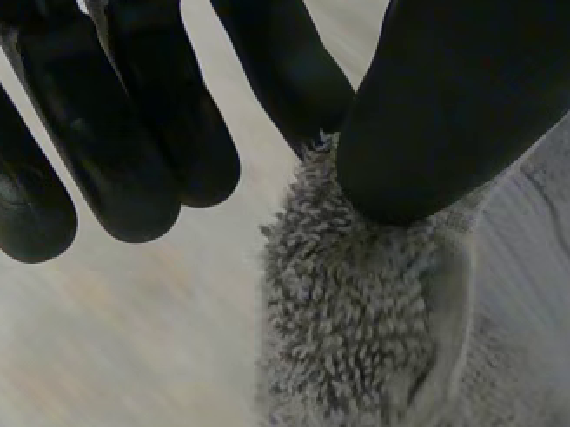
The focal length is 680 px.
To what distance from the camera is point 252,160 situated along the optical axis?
1.926ft

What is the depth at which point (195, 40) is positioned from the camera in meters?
0.604

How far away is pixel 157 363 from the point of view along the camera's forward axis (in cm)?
55.7

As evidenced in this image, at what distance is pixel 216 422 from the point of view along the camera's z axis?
21.67 inches

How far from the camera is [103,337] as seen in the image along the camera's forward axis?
0.560 m

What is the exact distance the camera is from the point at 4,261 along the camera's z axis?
0.569 metres

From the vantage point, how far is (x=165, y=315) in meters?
0.564

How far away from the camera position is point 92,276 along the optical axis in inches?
22.38
